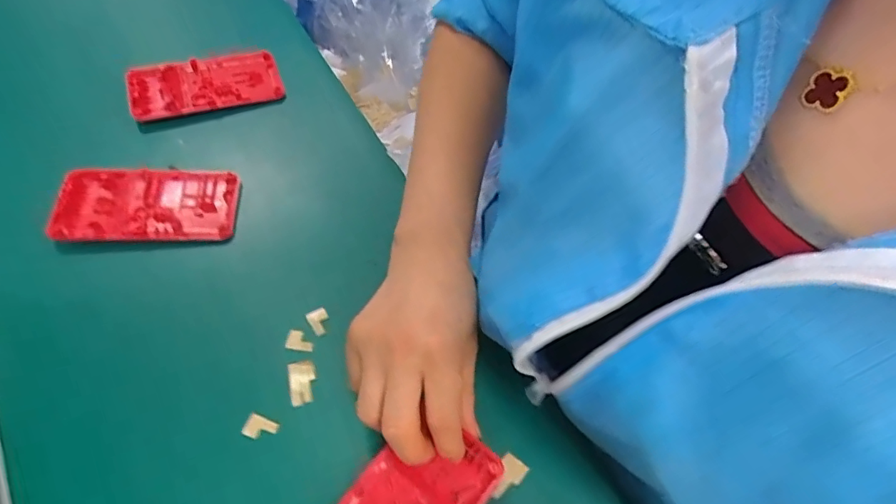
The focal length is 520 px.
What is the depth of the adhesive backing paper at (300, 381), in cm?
33.5
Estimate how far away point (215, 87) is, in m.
0.454
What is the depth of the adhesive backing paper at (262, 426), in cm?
31.8
